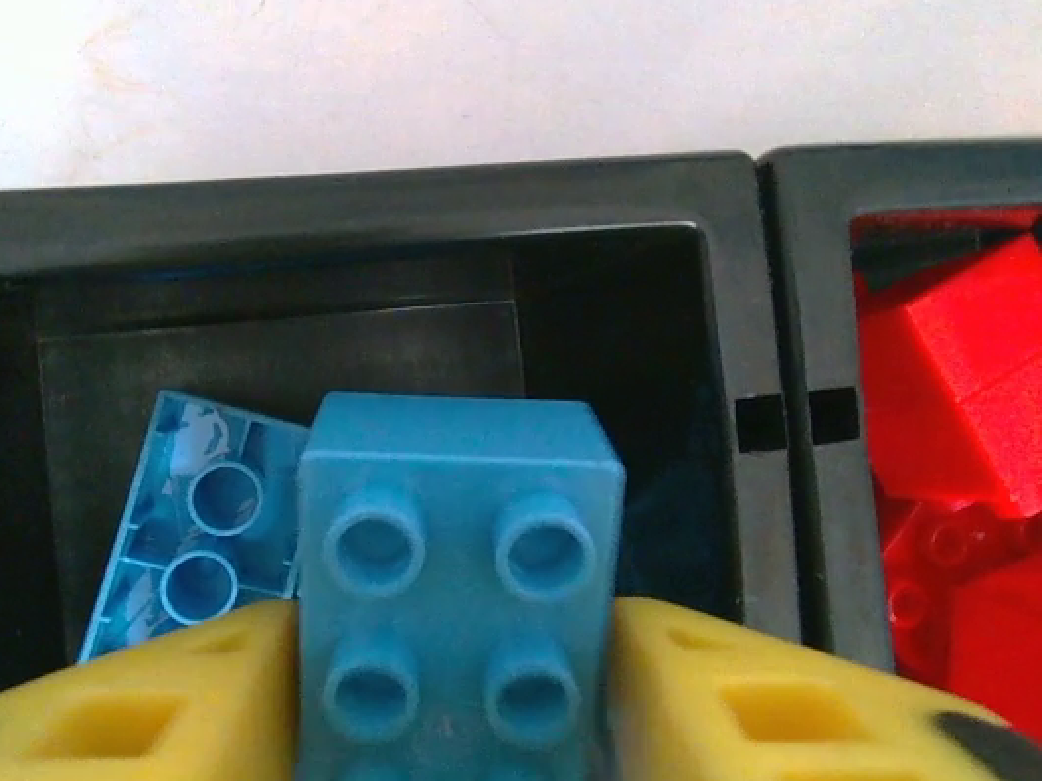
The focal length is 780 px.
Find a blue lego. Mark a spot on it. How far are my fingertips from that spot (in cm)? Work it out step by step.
Where the fingertips would meet: at (455, 640), depth ≈ 9.4 cm
Blue lego: at (459, 552), depth ≈ 7.9 cm
Ahead = object depth − fingertip depth = 7.9 − 9.4 = -1.5 cm
Right of the fingertips ≈ 0.0 cm
Down from the fingertips ≈ -1.5 cm
Straight-line distance = √(ahead² + right² + down²) = √((-1.5)² + 0.0² + (-1.5)²) = 2.1 cm
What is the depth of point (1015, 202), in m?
0.105
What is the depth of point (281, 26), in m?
0.164
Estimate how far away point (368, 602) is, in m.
0.079
